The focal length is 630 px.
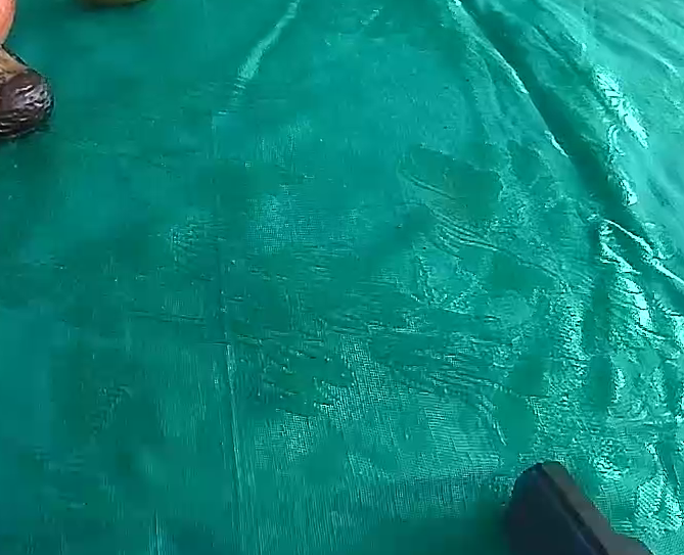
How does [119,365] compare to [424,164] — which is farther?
[424,164]

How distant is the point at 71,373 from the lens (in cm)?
12.4

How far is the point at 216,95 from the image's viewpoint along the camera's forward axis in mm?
200

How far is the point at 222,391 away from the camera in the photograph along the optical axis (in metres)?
0.126

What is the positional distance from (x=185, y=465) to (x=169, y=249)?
58mm

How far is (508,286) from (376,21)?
0.484 ft

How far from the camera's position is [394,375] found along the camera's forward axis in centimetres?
13.4

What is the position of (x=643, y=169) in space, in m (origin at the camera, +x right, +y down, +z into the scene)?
(0.107, -0.037, 0.201)

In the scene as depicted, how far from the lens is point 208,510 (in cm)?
10.8

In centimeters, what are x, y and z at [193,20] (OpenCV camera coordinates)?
(-5.8, -10.5, 23.7)

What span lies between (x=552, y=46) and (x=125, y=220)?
20.1 cm

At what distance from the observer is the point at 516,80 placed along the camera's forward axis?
230mm

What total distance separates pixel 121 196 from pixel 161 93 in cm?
5.3

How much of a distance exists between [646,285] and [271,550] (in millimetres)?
122

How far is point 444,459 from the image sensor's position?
12.2 cm

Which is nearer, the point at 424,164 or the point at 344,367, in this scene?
the point at 344,367

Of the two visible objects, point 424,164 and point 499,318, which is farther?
point 424,164

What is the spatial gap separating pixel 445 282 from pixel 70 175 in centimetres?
10.8

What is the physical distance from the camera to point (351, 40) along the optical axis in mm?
237

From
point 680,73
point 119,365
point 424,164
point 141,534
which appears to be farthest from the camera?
point 680,73

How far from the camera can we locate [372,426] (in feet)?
0.411

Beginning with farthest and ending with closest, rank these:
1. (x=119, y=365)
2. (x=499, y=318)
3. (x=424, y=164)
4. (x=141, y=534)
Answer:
(x=424, y=164) → (x=499, y=318) → (x=119, y=365) → (x=141, y=534)

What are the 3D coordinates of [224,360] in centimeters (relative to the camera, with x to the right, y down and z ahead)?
(-2.5, 1.8, 13.1)
